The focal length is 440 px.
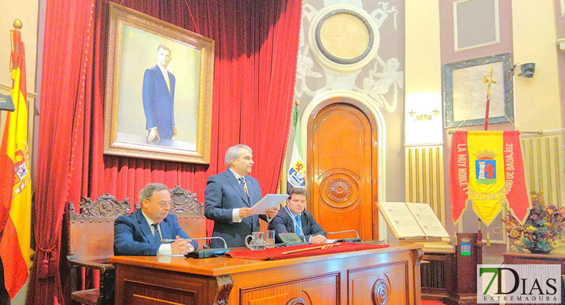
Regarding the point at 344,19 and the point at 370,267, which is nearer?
the point at 370,267

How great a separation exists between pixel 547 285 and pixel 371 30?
4.14 meters

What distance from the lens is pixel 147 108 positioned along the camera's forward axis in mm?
4230

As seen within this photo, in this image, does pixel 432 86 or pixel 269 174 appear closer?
pixel 269 174

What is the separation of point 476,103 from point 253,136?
330cm

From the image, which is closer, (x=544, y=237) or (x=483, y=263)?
(x=544, y=237)

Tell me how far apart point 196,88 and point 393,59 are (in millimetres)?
3378

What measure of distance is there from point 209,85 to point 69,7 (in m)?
1.64

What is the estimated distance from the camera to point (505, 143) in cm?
541

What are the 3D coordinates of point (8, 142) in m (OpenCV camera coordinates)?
(-1.85, -0.07, 2.96)

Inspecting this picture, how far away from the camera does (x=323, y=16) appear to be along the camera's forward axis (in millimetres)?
6621

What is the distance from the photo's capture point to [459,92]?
630 cm

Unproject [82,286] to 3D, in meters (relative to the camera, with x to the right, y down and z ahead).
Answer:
(-1.58, 1.06, 3.46)

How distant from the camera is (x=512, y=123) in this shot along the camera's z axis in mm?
5801

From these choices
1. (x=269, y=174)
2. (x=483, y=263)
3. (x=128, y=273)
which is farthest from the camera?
(x=483, y=263)

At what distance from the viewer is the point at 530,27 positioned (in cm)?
591

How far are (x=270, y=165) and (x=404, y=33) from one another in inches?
134

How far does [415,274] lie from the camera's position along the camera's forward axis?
3521 millimetres

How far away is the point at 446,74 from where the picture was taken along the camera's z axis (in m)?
6.38

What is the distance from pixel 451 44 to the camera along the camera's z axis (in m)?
6.47

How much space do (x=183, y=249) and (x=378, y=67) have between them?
5.01 m

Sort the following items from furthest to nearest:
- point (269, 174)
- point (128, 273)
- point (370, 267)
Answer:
point (269, 174) → point (370, 267) → point (128, 273)

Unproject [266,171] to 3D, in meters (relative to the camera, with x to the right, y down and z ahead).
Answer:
(-0.18, 0.20, 4.82)
